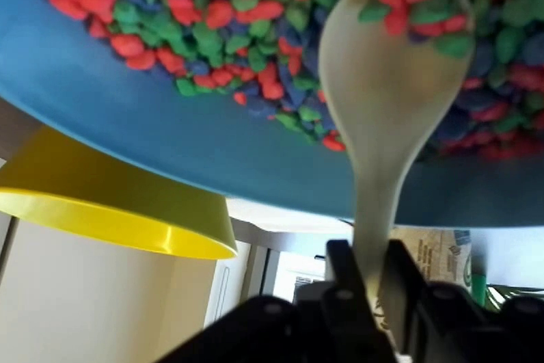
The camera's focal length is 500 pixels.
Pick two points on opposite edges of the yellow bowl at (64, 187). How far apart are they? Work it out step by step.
Actual size: about 15.0 cm
Opposite edges: (7, 162), (235, 252)
Size in the image = sqrt((235 - 7)^2 + (252 - 162)^2) = 245 px
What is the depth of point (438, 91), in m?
0.136
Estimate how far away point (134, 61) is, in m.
0.151
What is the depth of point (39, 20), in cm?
12.6
